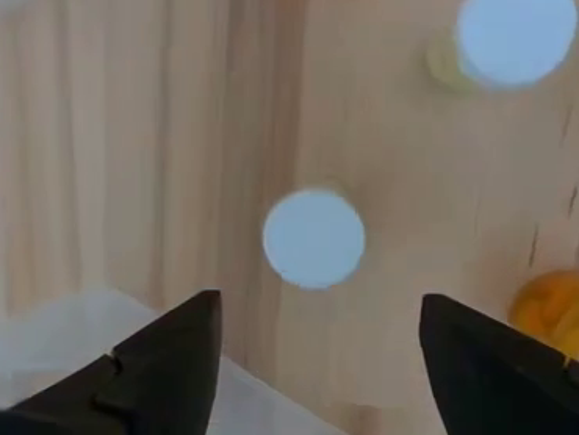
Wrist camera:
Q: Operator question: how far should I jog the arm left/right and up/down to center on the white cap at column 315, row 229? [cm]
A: Roughly 0.3 centimetres left and 1.2 centimetres up.
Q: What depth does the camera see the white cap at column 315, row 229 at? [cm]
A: Roughly 13.1 centimetres.
